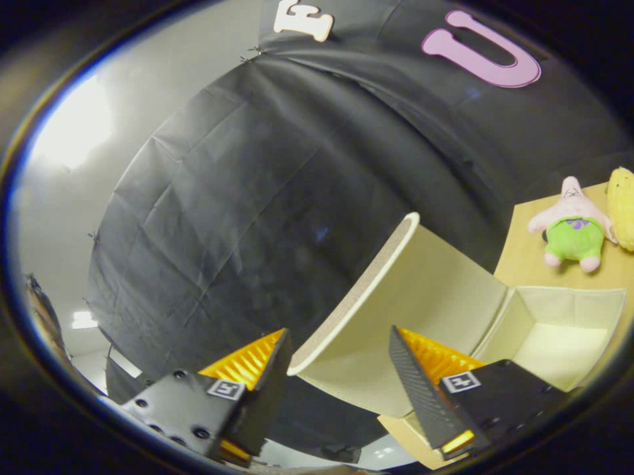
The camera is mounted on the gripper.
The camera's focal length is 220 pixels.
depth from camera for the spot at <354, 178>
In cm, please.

63.9 cm, roughly.

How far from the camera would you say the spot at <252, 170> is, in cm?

I'd estimate 66.7 cm.

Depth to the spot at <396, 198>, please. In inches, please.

It's roughly 24.5 in from the lens.

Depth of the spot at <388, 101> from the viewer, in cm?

56.0 cm.

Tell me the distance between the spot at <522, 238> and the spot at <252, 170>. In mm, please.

Just about 834 mm.

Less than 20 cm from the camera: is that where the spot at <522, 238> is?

Nope

